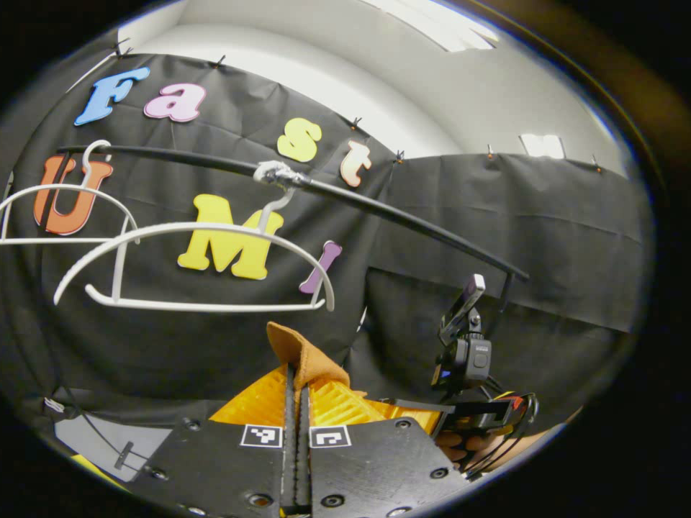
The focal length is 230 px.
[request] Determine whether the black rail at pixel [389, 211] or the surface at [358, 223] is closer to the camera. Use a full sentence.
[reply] The nearer to the camera, of the black rail at pixel [389, 211] and the surface at [358, 223], is the black rail at pixel [389, 211].
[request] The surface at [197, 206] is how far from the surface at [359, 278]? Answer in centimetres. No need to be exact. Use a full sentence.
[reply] Measured in 3D, the distance from the surface at [359, 278] to the surface at [197, 206] is 76 cm.
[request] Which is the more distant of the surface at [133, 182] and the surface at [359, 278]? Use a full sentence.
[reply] Of the surface at [133, 182] and the surface at [359, 278], the more remote from the camera is the surface at [359, 278].
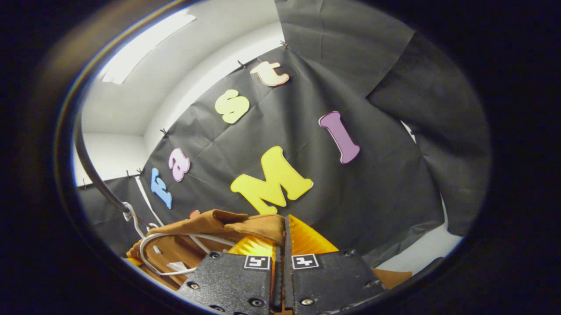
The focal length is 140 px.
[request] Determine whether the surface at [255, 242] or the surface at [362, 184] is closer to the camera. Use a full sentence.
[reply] The nearer to the camera, of the surface at [255, 242] and the surface at [362, 184], is the surface at [255, 242].
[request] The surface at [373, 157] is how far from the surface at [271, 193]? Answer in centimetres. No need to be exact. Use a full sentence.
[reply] Measured in 3D, the distance from the surface at [271, 193] to the surface at [373, 157] is 56 cm.
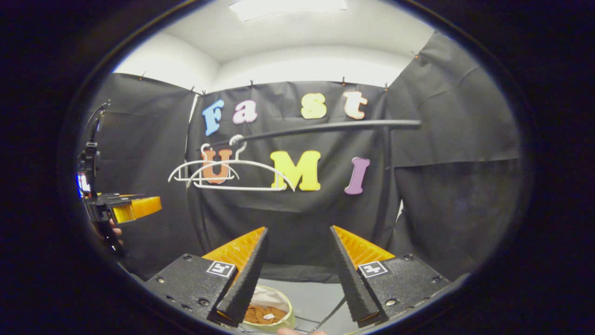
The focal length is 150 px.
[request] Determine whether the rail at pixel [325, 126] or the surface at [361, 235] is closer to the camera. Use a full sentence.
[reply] The nearer to the camera, of the rail at pixel [325, 126] and the surface at [361, 235], is the rail at pixel [325, 126].
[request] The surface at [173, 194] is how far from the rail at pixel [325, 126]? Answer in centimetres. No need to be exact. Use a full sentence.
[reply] Measured in 3D, the distance from the rail at pixel [325, 126] to the surface at [173, 194] is 113 cm.
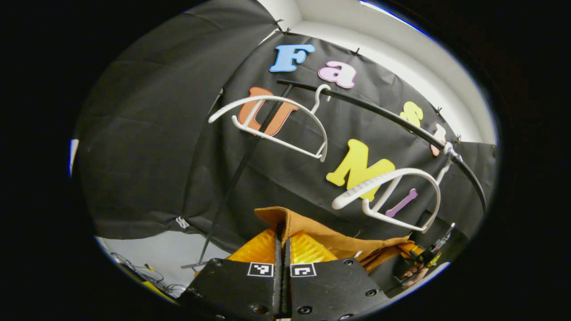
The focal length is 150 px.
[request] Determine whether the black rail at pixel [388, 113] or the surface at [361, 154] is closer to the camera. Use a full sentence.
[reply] The nearer to the camera, of the black rail at pixel [388, 113] and the surface at [361, 154], is the black rail at pixel [388, 113].
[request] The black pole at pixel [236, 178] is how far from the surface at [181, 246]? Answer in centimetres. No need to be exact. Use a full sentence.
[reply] Measured in 3D, the distance from the surface at [181, 246] to the black pole at pixel [236, 178] is 112 cm.
